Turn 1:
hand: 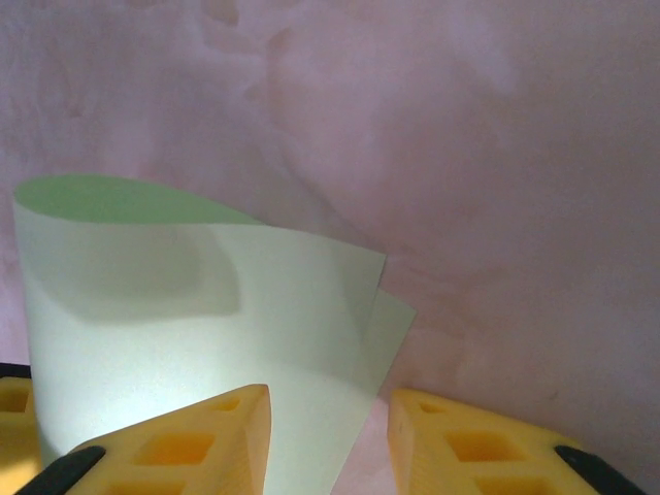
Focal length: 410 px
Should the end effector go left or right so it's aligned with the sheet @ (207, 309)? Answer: Left
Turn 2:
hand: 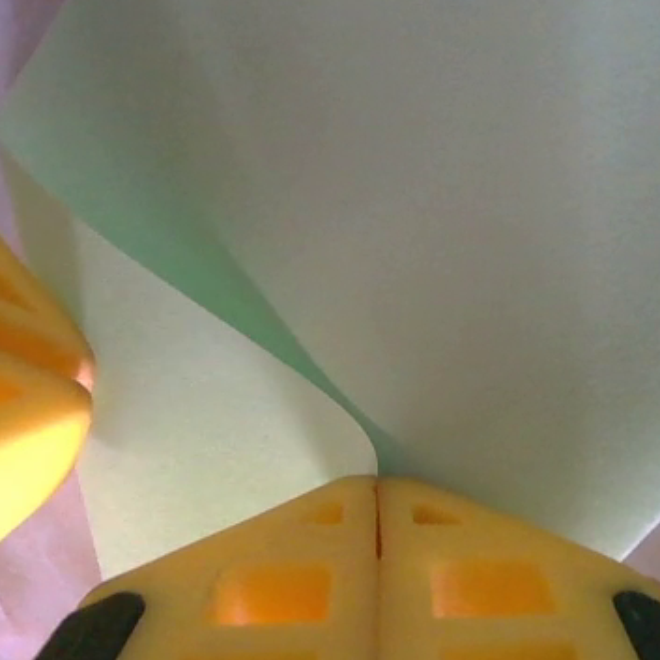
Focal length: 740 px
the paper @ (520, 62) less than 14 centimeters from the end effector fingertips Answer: Yes
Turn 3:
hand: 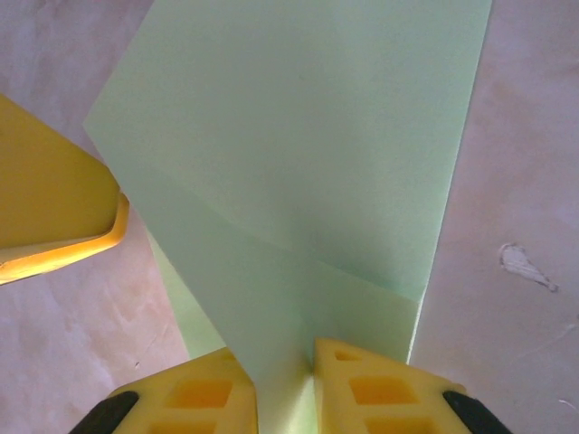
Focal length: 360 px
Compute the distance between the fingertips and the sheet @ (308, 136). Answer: ~6.1 centimeters
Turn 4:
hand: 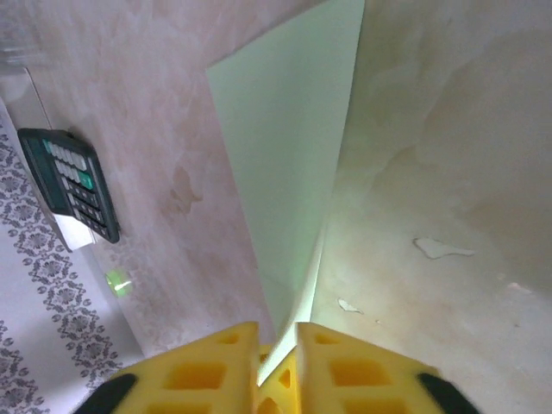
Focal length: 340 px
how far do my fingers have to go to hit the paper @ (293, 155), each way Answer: 0.6 centimeters right, 3.5 centimeters up and 5.6 centimeters forward
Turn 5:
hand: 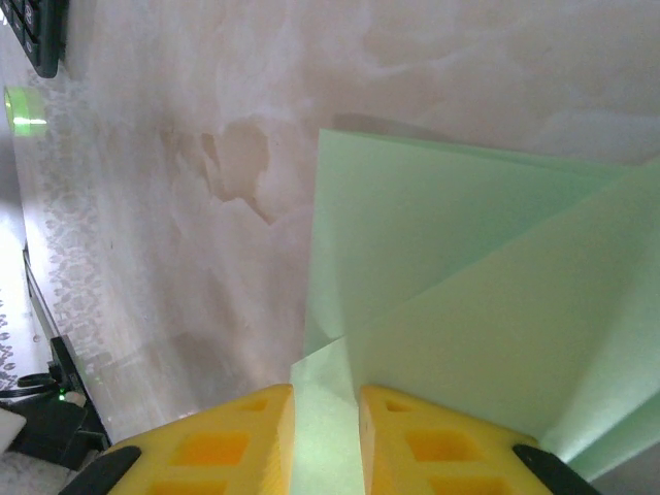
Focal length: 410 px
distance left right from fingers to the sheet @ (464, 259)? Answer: 2.3 centimeters right
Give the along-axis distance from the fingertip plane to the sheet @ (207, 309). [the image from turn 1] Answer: ~2.0 centimeters
